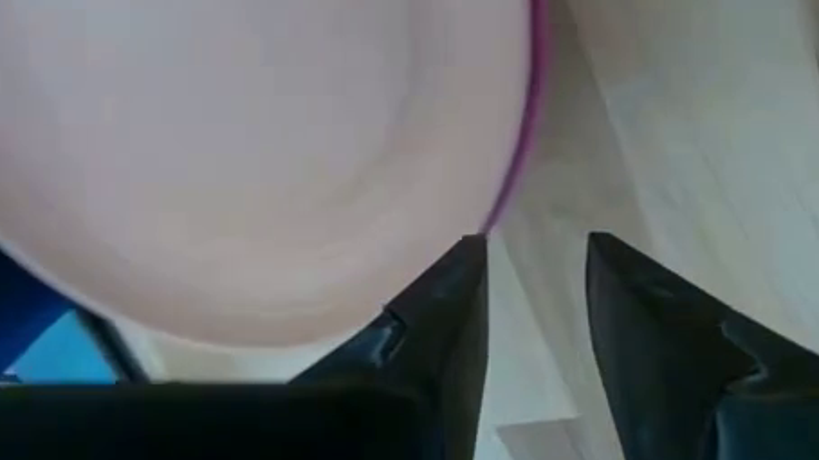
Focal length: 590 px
1. Is the pink plate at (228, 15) rightward of where the gripper currently is?
[A] No
[B] Yes
A
2. In the wrist camera's image, what's the vertical gap between the pink plate and the gripper's pointing direction?
[A] 36 mm down
[B] 36 mm up
B
3. Would the hand remain short of the pink plate following a 90 mm forward move along its axis?
[A] Yes
[B] No
B
